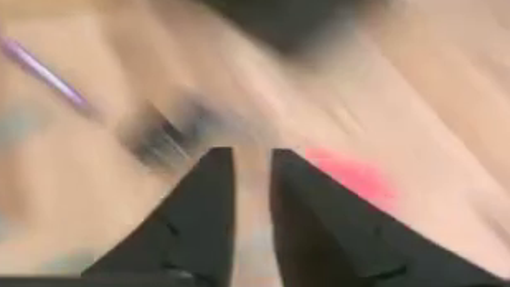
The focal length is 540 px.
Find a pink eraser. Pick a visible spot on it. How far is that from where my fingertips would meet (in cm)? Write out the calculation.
Where the fingertips would meet: at (251, 167), depth ≈ 10.9 cm
Pink eraser: at (352, 172), depth ≈ 32.0 cm
Forward = object depth − fingertip depth = 32.0 − 10.9 = 21.1 cm
Right of the fingertips ≈ 8.1 cm
Down from the fingertips ≈ 3.9 cm
Distance = √(forward² + right² + down²) = √(21.1² + 8.1² + 3.9²) = 22.9 cm
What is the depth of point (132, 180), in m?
0.355
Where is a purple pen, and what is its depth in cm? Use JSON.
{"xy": [22, 56], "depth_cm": 44.4}
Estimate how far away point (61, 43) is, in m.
0.451
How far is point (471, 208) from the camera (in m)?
0.297
